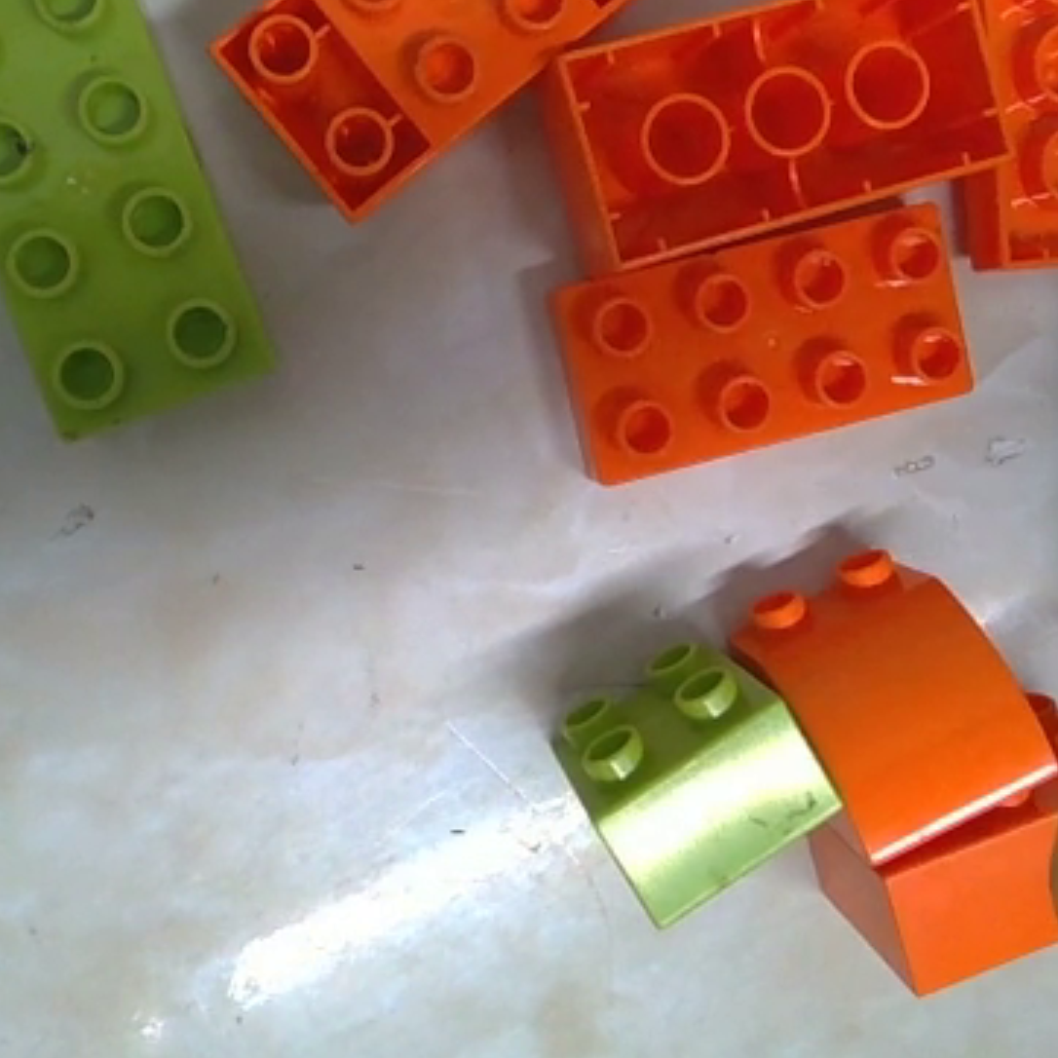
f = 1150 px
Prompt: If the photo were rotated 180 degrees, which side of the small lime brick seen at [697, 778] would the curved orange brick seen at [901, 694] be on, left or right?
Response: left

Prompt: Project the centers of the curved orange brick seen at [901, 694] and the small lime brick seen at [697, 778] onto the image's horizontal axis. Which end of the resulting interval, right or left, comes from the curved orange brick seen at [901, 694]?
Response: right

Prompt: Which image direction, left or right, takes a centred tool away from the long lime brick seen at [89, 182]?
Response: right

